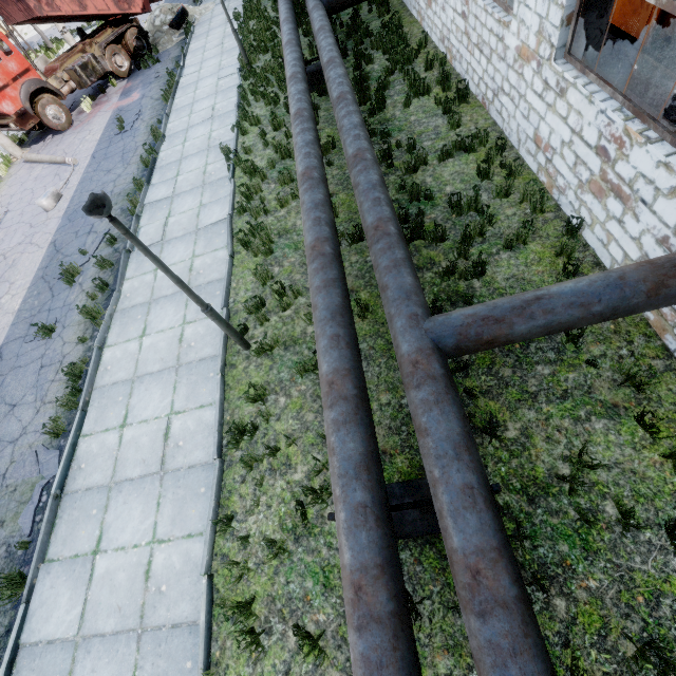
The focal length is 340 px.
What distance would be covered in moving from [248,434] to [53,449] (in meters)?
4.15

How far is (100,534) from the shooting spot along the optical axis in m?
5.33

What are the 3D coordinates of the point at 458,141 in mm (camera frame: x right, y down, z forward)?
(2615, -4260, 7309)

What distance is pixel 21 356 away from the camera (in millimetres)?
8172

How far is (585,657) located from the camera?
130 inches

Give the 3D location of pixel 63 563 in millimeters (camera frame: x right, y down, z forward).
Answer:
(-4235, 3484, 5223)

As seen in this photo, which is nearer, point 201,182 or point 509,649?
point 509,649

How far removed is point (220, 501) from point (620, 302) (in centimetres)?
581

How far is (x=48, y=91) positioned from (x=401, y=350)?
20.7 meters

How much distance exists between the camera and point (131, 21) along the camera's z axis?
17.0 m

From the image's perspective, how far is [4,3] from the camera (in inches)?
553

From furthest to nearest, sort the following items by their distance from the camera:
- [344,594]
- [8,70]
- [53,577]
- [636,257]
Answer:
1. [8,70]
2. [53,577]
3. [636,257]
4. [344,594]

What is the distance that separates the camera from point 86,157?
13406 mm

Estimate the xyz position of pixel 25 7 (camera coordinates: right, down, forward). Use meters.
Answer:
(-12.70, -13.43, 13.75)

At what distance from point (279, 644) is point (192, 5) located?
30963 mm

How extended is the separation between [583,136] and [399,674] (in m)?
6.84

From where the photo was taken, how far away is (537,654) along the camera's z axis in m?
2.55

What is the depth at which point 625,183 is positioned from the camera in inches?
174

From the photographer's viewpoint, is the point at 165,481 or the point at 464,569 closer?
the point at 464,569

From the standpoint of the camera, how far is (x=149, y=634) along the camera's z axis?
14.6 ft

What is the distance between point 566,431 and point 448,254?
11.3 feet

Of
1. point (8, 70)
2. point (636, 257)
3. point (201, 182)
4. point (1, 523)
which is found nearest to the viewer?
point (636, 257)

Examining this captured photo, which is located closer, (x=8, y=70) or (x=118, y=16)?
(x=8, y=70)
